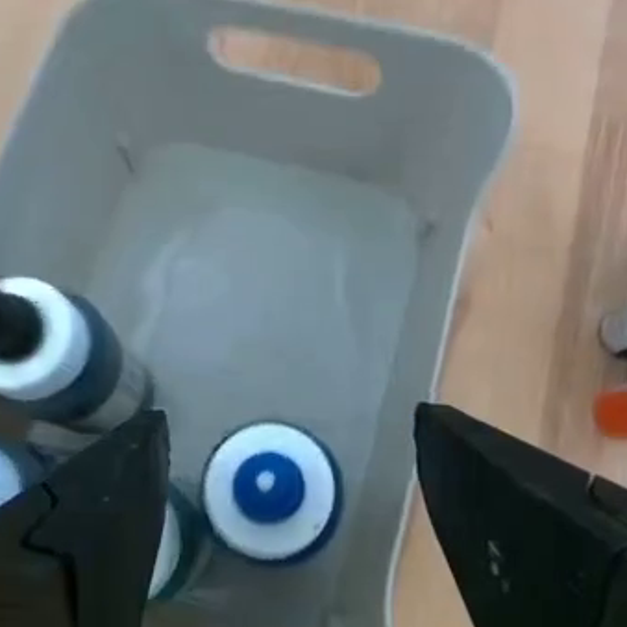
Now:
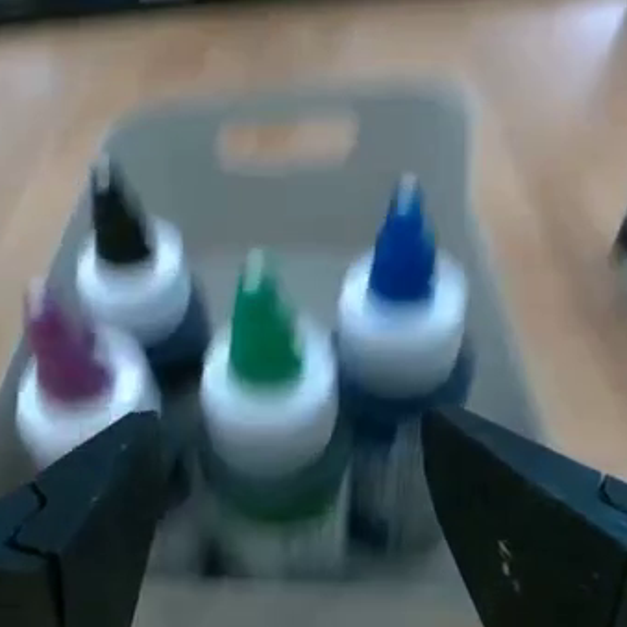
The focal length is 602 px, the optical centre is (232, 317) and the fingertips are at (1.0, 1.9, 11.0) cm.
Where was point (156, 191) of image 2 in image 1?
[133, 72]
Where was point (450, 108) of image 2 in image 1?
[497, 78]
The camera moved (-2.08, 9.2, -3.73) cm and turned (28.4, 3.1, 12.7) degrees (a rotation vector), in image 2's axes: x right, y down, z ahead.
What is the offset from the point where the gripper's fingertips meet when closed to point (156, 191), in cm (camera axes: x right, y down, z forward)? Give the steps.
Match in image 1: (133, 72)
Lens distortion: small
Without the rotation = (133, 72) rotated by (-28.4, -3.1, -12.7) degrees = (89, 409)
Shift in y = 409 - 191 = 218 px
Pixels from centre = 409 - 317 = 92 px
Depth = (focal length * move down - pixels from centre * move ahead) / shift = (602 * 9.2 - 92 * (-3.73)) / 218 = (5538.4 - (-343.16)) / 218 = 5881.56 / 218 = 27.0 cm
Right of the camera = (x - centre x) * depth / focal length = (156 - 232) * 27.0 / 602 = -3.4 cm
Down from the camera = (y - centre y) * depth / focal length = (191 - 317) * 27.0 / 602 = -5.7 cm
Offset = (right, down, depth) - fingertips = (-3.4, -5.7, 27.0) - (1.0, 1.9, 11.0) = (-4.4, -7.6, 16.0) cm
Between the fingers? no
